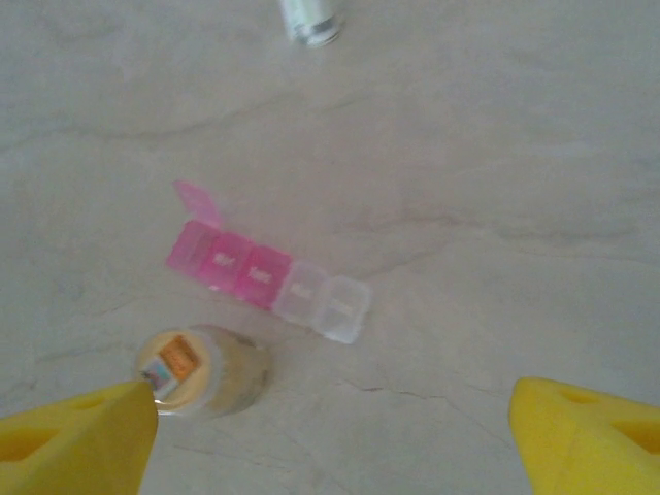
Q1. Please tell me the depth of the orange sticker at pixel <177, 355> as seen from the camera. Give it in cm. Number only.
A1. 18.8

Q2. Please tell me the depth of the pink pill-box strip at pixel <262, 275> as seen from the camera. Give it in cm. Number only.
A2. 27.2

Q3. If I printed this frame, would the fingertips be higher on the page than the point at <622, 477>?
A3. yes

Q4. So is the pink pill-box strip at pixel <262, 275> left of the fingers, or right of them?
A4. left

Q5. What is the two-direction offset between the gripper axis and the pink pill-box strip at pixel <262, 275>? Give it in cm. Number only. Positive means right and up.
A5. (-4.4, -6.4)

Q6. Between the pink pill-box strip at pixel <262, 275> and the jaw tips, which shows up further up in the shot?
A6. the pink pill-box strip at pixel <262, 275>

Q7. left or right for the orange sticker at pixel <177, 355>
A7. left

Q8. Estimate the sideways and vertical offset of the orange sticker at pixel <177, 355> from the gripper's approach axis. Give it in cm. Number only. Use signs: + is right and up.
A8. (-7.1, -5.5)

